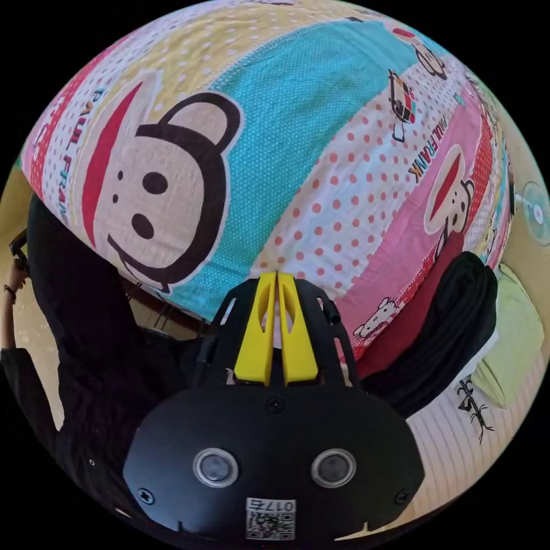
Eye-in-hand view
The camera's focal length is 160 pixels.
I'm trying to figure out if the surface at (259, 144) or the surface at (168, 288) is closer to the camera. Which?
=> the surface at (259, 144)
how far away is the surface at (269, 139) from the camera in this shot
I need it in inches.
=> 3.9 inches
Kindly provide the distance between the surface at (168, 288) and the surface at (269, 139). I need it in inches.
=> 7.0 inches
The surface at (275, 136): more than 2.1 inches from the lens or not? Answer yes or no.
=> yes
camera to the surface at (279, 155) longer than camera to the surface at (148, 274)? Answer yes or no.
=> no
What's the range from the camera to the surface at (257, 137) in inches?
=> 3.8 inches
